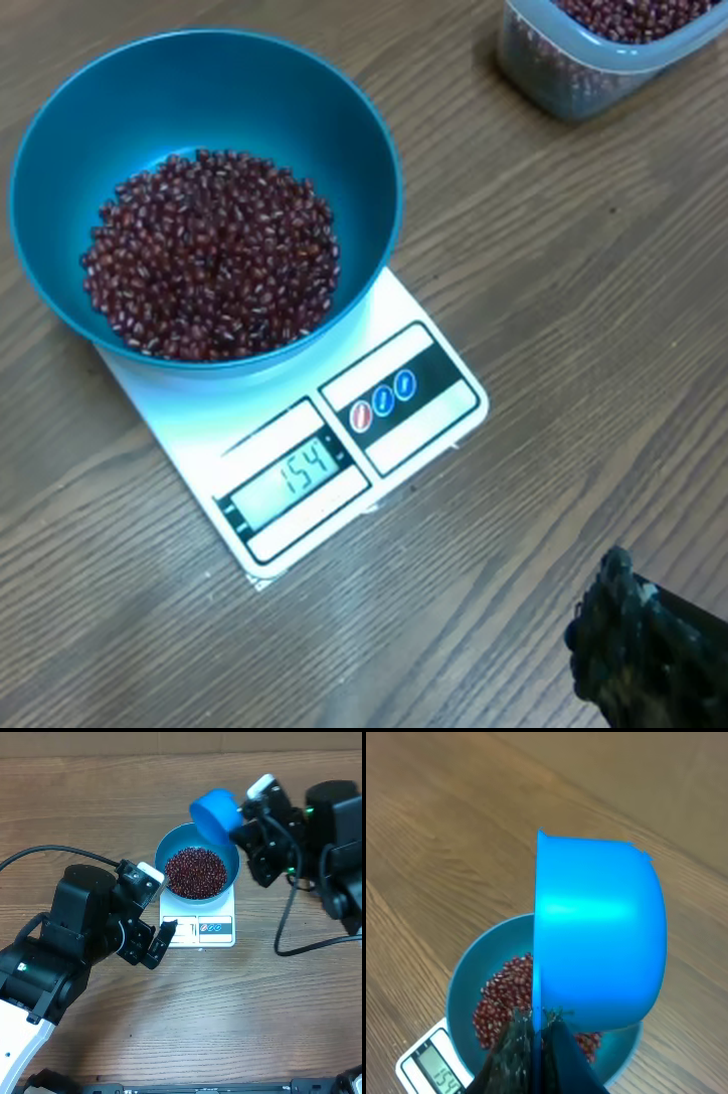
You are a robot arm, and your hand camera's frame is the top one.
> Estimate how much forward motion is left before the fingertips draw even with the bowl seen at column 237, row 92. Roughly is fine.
287 millimetres.
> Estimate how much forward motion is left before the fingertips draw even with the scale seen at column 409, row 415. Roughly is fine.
220 millimetres.
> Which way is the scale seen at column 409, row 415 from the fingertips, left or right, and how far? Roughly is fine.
66 millimetres right.
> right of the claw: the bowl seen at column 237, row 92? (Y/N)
N.
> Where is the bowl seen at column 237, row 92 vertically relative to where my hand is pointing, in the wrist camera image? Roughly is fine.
51 millimetres up.
